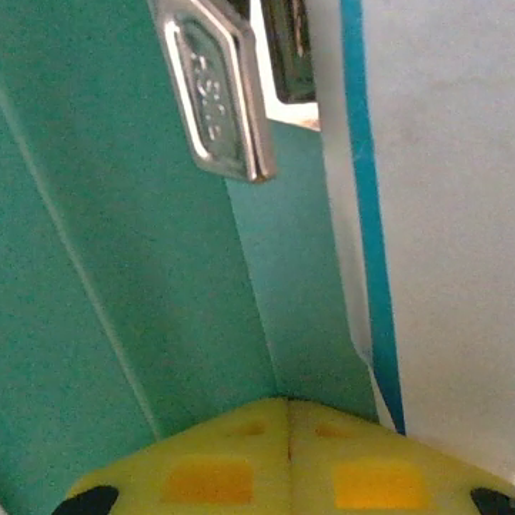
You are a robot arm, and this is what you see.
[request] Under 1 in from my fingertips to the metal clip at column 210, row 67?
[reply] Nope
